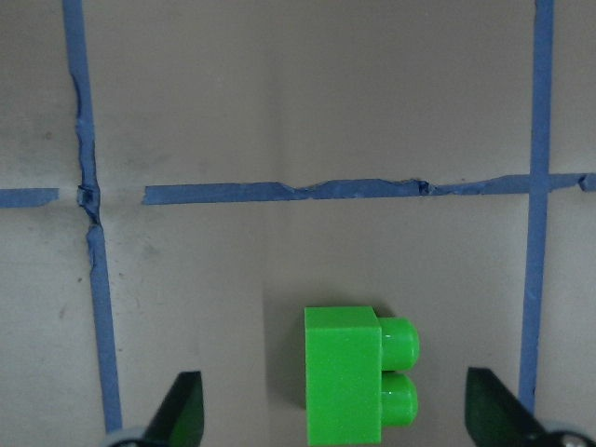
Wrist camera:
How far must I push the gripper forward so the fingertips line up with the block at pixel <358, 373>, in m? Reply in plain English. Looking down the gripper's axis, the fingertips are behind the block at pixel <358, 373> by 0.051 meters.
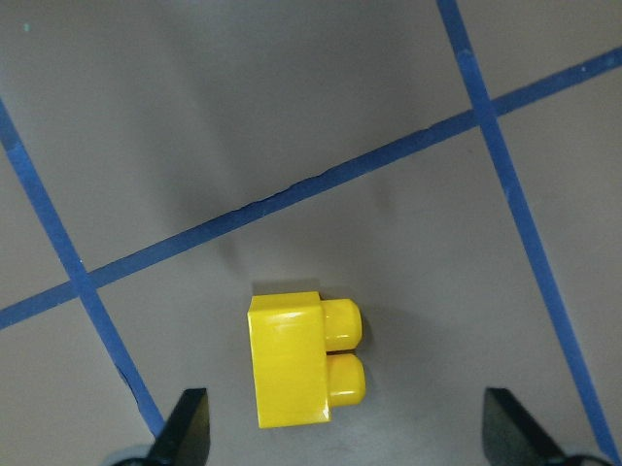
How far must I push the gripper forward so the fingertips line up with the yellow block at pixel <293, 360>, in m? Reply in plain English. Looking down the gripper's axis, the fingertips are behind the yellow block at pixel <293, 360> by 0.062 meters.
